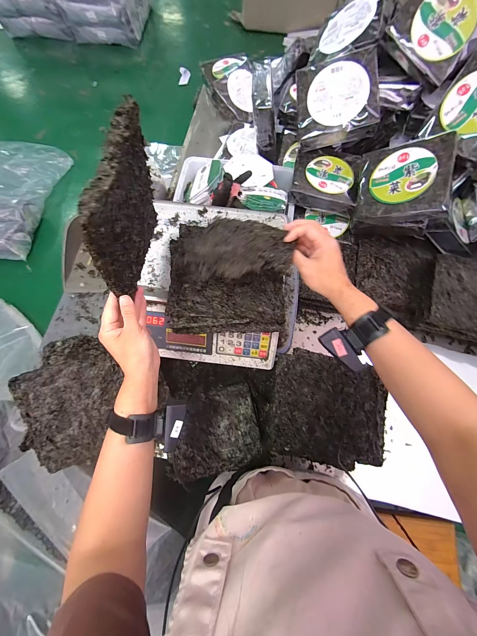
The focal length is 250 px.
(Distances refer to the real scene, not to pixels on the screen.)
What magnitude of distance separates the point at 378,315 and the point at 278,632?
316mm

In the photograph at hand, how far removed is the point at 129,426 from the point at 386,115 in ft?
3.43

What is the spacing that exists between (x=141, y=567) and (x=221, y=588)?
16.2cm

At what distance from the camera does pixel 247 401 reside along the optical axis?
62.8 centimetres

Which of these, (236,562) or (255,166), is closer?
(236,562)

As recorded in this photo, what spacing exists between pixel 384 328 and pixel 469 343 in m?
0.66

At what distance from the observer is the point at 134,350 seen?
13.49 inches

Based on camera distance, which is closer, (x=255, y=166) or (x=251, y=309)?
(x=251, y=309)

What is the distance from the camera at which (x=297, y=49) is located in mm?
822

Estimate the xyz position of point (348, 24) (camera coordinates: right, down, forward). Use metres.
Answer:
(0.319, -0.849, 0.731)

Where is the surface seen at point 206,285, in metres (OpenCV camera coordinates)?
(-0.057, -0.057, 0.440)

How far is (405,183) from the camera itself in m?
0.62

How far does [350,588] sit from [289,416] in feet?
0.92

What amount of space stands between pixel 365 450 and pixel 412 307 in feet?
1.52

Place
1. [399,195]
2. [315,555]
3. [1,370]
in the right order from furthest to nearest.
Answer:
[1,370], [399,195], [315,555]

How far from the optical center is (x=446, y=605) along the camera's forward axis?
181 millimetres

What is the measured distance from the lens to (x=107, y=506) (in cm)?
30.9

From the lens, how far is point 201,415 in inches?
23.64

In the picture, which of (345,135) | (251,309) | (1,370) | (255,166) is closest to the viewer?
(251,309)

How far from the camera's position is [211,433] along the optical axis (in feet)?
1.98

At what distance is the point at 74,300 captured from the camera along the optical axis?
2.369 ft

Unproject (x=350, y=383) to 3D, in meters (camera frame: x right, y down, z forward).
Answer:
(0.223, 0.129, 0.501)

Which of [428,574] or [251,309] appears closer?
[428,574]
